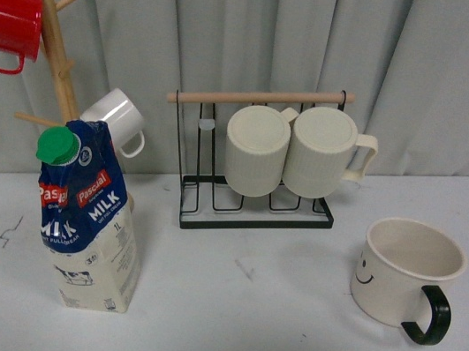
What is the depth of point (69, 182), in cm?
29.2
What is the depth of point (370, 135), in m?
0.54
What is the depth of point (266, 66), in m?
0.51
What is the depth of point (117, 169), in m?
0.36
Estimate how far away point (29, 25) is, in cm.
35.8
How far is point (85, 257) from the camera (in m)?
0.32
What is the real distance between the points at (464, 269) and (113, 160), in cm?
36.0
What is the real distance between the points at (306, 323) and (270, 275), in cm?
7.8
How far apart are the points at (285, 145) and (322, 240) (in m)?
0.16
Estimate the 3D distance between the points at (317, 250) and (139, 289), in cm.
24.2
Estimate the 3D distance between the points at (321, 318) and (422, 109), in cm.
38.9
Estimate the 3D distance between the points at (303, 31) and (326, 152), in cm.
18.2
